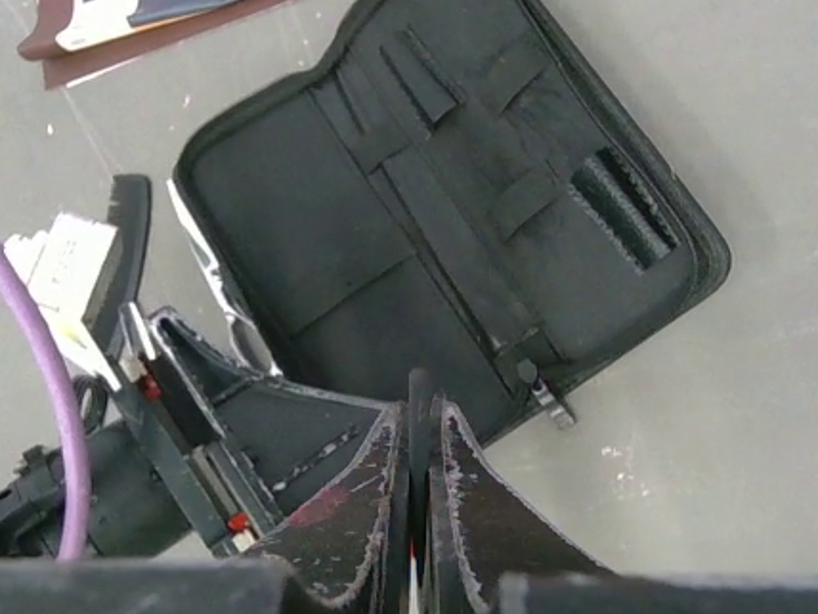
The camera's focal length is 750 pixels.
The case is roughly 22 cm across.
The distance separating the case near x=312, y=230 and the black comb near x=625, y=209 is roughly 17 cm.
The black comb lies at roughly 34 cm from the camera.
